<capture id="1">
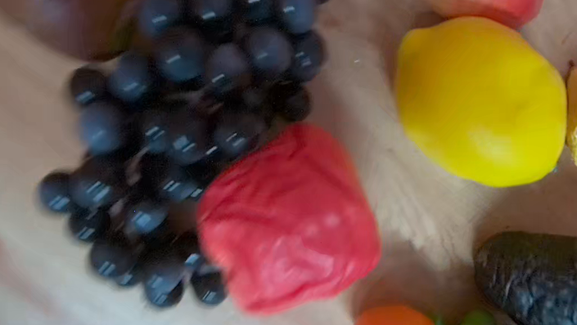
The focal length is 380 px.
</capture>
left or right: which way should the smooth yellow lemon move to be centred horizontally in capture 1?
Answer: left
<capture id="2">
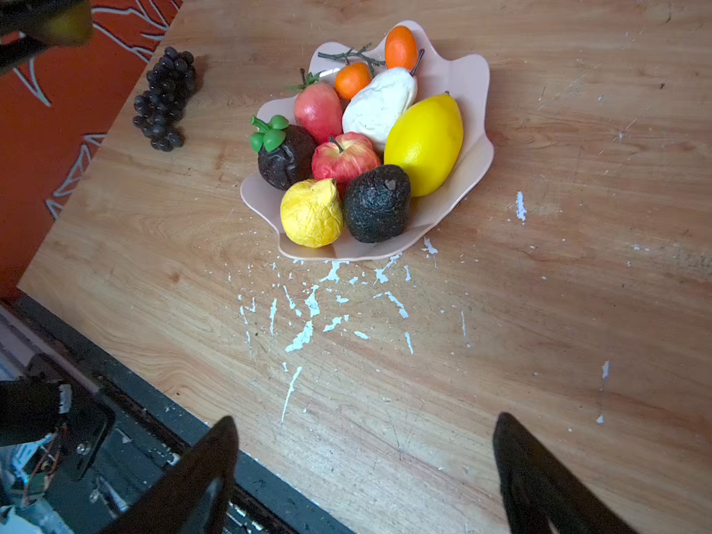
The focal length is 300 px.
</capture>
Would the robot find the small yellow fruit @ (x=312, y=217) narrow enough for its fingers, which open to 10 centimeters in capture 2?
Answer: Yes
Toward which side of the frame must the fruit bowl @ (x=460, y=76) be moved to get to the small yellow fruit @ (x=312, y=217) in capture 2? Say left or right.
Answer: left
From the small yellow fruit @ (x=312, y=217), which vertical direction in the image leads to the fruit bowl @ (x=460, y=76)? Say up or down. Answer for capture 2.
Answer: up
